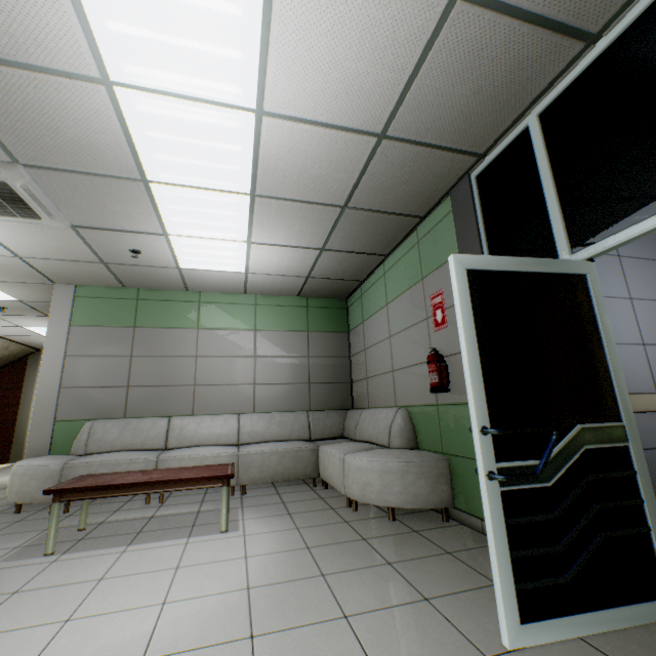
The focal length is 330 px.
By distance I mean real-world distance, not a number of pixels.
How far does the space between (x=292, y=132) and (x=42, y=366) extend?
206 inches

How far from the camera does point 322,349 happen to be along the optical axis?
6340 mm

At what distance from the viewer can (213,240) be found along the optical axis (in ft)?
13.9

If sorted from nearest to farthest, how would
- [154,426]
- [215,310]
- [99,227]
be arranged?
[99,227] < [154,426] < [215,310]

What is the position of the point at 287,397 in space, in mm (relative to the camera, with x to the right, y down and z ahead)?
(-733, 1253, 5941)

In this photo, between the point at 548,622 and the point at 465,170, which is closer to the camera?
the point at 548,622

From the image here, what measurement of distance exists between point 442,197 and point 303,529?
3.70 metres

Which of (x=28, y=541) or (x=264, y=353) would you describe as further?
(x=264, y=353)

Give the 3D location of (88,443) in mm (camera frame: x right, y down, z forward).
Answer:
(-3477, 1675, 4766)

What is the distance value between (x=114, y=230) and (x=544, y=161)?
444 centimetres

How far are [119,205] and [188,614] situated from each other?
363 cm

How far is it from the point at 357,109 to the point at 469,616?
3316 millimetres

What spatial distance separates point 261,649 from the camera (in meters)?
1.58

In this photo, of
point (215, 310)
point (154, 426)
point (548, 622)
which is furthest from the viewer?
point (215, 310)

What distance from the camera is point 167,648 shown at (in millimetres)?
1608

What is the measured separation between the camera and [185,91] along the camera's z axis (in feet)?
7.50

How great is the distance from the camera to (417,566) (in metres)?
2.33

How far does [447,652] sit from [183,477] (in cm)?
257

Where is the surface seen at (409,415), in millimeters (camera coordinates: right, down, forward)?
(1009, 1085, 4062)

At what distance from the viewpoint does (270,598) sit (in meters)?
2.01

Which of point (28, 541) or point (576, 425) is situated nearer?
point (576, 425)

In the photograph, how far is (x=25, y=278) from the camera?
16.8ft

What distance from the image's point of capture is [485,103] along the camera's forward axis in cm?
246
